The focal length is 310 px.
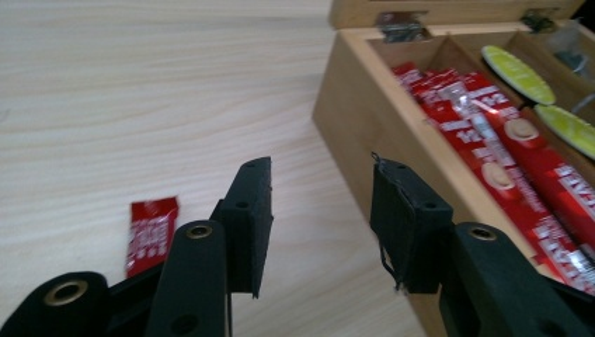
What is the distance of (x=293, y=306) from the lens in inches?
6.19

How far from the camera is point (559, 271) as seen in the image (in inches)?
4.51

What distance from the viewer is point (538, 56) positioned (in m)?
0.215

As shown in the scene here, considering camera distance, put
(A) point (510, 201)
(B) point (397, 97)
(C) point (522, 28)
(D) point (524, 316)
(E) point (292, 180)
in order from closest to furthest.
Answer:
(D) point (524, 316) < (A) point (510, 201) < (B) point (397, 97) < (E) point (292, 180) < (C) point (522, 28)

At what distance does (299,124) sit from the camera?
0.768ft

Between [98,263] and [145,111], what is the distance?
10.8cm

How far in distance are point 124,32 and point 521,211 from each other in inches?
12.22

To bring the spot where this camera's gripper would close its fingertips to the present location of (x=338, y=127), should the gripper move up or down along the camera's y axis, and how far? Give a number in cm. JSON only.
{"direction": "up", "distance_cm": 3.5}

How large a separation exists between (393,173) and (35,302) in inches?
3.42

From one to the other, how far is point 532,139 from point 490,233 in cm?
11.8

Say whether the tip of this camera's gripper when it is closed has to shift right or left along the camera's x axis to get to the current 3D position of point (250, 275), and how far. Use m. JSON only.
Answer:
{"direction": "left", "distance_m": 0.022}

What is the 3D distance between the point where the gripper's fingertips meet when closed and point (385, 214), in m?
0.028

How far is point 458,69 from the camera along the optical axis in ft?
0.649

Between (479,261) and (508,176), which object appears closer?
(479,261)

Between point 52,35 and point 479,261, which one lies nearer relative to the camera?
point 479,261

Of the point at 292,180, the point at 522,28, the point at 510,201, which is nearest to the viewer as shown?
the point at 510,201

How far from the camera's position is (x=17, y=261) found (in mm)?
147

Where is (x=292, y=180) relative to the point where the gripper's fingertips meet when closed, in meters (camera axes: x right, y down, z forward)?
(-0.013, 0.000, 0.089)

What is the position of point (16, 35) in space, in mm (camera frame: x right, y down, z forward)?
(-219, -104, 237)

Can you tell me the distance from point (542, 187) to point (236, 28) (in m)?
0.274

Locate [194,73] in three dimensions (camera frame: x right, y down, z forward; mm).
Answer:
(-84, -77, 247)

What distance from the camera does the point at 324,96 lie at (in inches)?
8.36

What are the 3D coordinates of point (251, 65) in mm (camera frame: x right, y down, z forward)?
(-40, -90, 266)

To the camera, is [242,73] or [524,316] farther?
[242,73]

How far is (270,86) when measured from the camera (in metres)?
0.253

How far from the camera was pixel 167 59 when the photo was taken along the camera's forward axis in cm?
25.1

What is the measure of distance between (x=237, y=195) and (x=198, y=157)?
0.129 m
